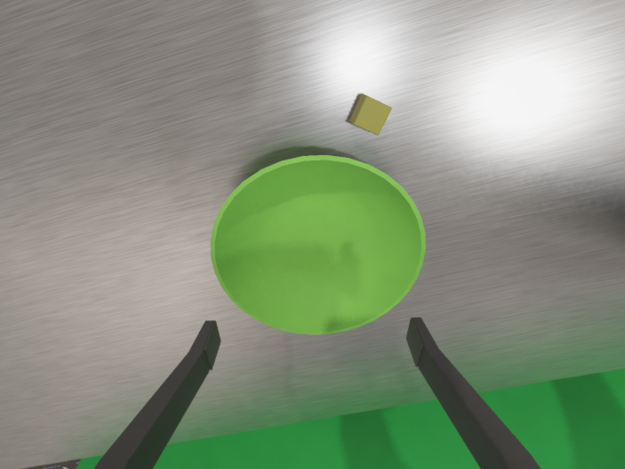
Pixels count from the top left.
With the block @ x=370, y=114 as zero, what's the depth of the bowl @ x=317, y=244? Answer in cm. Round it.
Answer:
The offset in depth of the bowl @ x=317, y=244 relative to the block @ x=370, y=114 is 6 centimeters.
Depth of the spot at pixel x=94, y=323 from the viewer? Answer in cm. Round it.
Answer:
The depth at the spot at pixel x=94, y=323 is 29 centimeters.
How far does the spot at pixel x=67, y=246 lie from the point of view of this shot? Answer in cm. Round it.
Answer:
The z-distance from the camera to the spot at pixel x=67, y=246 is 24 centimeters.
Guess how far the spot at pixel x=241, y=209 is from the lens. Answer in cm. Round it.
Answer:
The depth of the spot at pixel x=241, y=209 is 21 centimeters.
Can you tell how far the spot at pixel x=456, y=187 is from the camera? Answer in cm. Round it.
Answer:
The depth at the spot at pixel x=456, y=187 is 23 centimeters.
